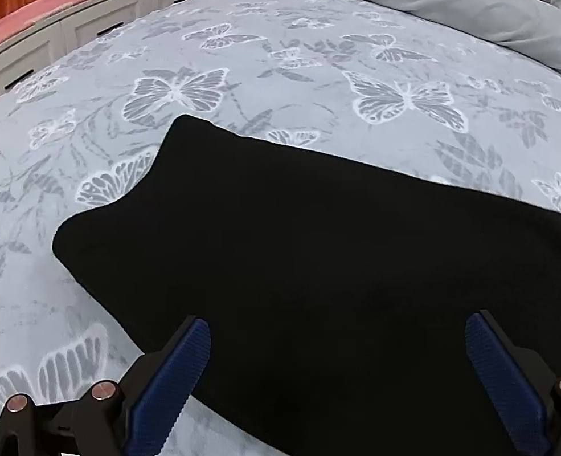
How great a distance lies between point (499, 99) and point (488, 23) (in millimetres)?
378

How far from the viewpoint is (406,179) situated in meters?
0.248

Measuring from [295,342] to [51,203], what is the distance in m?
0.239

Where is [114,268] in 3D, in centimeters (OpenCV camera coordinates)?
(-10.4, 2.5, 20.1)

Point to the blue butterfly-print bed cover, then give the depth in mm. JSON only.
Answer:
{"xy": [281, 75], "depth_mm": 406}

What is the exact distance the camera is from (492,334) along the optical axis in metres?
0.089

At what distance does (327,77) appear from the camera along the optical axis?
40.5 centimetres

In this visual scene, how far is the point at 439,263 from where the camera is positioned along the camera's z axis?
0.201 m

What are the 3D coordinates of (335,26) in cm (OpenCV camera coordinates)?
(8.9, -36.8, 56.1)

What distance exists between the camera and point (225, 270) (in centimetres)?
20.2

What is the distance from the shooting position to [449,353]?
16.6 cm

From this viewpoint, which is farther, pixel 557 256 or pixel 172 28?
pixel 172 28

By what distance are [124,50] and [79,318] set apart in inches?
18.38

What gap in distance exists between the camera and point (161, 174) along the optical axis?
0.828 ft

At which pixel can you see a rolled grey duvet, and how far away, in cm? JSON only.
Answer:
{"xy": [509, 7], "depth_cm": 56.8}

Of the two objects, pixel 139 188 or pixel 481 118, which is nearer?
pixel 139 188

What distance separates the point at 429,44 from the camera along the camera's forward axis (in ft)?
1.771

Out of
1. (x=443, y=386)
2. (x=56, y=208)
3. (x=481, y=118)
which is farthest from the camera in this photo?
(x=481, y=118)

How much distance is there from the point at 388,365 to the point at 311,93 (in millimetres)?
308
